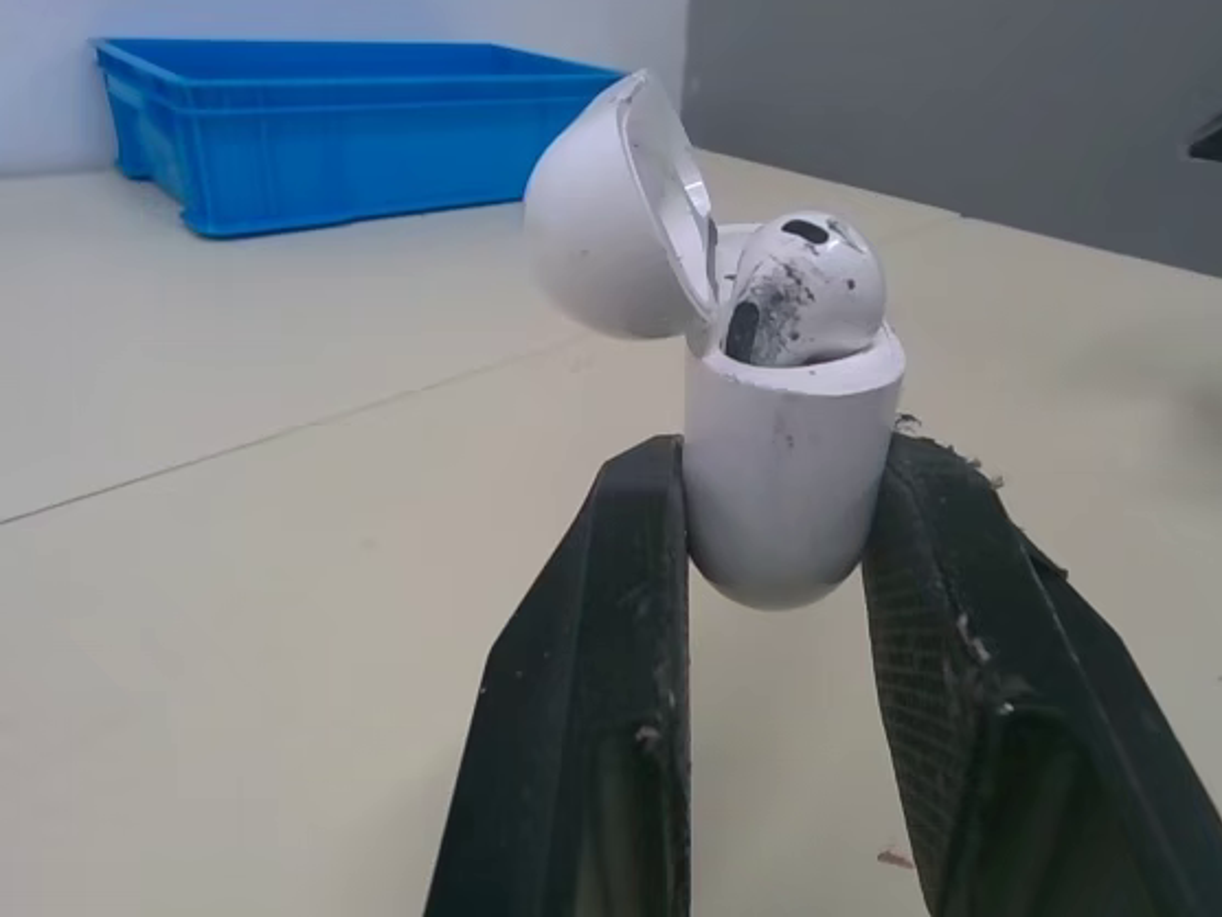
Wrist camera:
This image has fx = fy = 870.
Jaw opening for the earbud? About 1.3 cm
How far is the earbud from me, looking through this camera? About 7.4 cm
